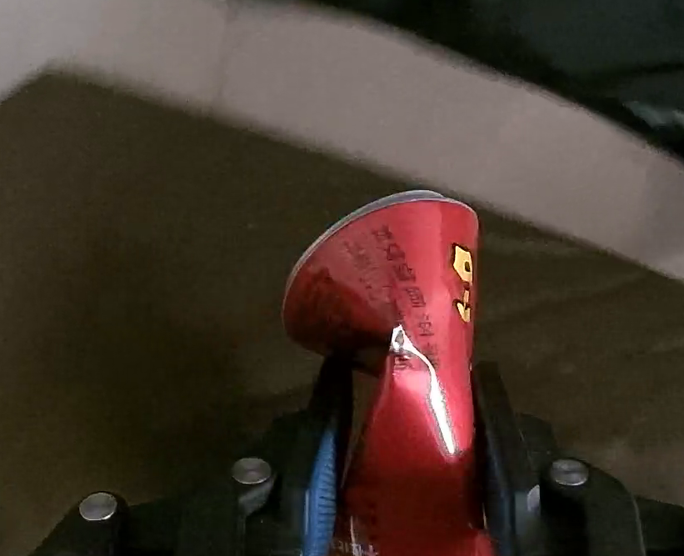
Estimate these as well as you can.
(1) Please compare the red drink can seen at (406, 393) and the brown table seen at (30, 275) and say which is nearer to the camera.
Solution: the red drink can
(2) What's the camera's distance to the surface at (274, 97)?
Solution: 34.7 cm
(3) Of the surface at (244, 494) and the surface at (403, 117), which is a longer way from the camera?
Solution: the surface at (403, 117)
(4) Which of the surface at (257, 130) or the surface at (98, 143) is the shorter distance from the camera?
Solution: the surface at (98, 143)
(5) In this picture, how far from the camera is the surface at (100, 213)?
Solution: 26.5 cm
(6) Camera distance of the surface at (626, 445)?
Solution: 23.8 cm
